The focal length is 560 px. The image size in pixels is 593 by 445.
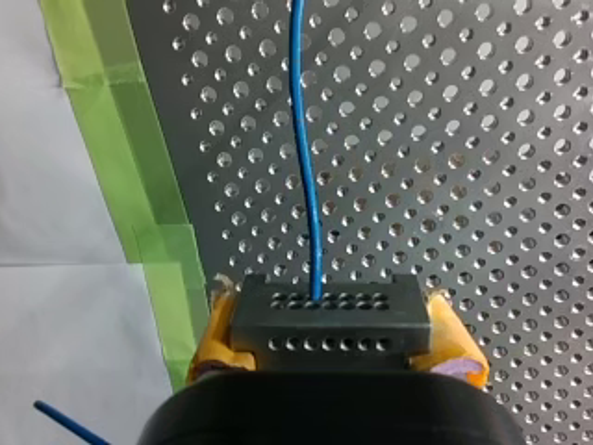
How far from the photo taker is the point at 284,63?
1.061 ft

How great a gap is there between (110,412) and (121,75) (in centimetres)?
26.8

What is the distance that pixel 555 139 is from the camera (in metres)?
0.319

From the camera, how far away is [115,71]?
0.336 meters

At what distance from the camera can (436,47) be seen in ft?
1.012

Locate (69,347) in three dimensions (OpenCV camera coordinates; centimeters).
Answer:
(-17.1, 9.5, 43.0)

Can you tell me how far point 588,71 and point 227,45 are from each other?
7.92 inches

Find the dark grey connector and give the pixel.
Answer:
[330, 306]

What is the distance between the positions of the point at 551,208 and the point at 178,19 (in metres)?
0.245

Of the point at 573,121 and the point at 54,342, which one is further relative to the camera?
the point at 54,342

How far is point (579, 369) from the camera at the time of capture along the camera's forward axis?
1.233ft

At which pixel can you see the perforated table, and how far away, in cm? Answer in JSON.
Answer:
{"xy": [527, 186], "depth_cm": 33.4}

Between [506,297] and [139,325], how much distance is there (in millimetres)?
257

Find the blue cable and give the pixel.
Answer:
(304, 156)

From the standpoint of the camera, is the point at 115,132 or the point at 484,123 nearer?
the point at 484,123

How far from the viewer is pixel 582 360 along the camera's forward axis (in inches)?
14.67

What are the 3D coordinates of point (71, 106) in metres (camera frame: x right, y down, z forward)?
(-0.136, -0.070, 0.348)

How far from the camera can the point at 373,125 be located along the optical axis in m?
0.329

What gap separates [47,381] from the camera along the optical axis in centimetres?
45.0

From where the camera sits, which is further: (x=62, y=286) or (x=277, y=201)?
(x=62, y=286)
